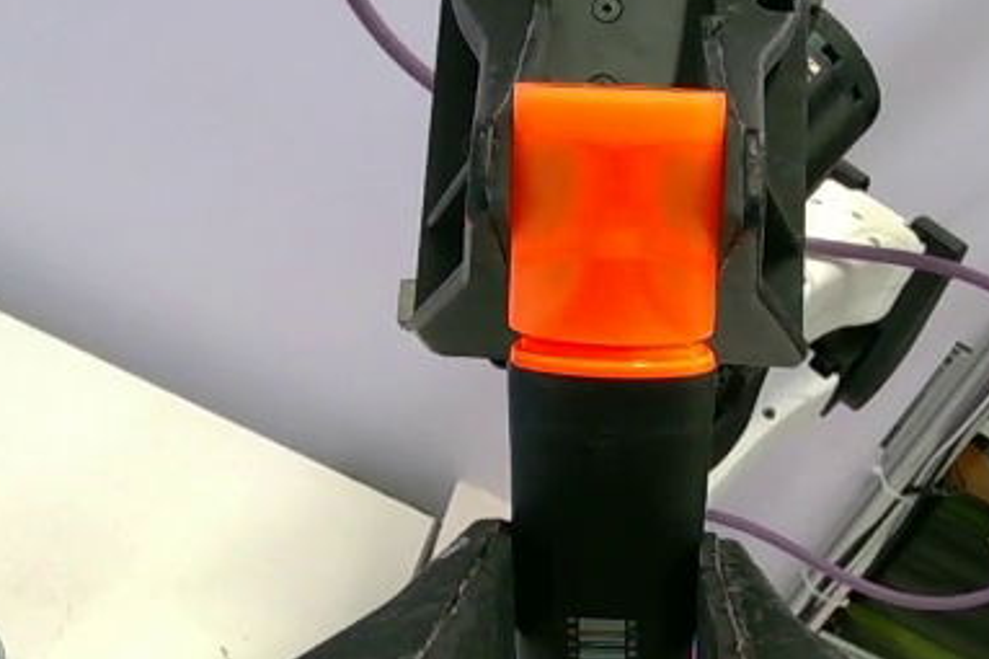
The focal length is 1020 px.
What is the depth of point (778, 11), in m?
0.19
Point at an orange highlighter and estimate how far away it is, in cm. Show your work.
Position in the image: (621, 164)
Edges: (511, 453), (710, 462)
Size in the image = sqrt((710 - 511)^2 + (462 - 453)^2) = 199 px
True size: about 2.6 cm
Distance = focal length * true size / size in the image = 1020 * 2.6 / 199 = 13.3 cm
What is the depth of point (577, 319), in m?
0.13
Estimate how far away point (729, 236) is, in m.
0.13
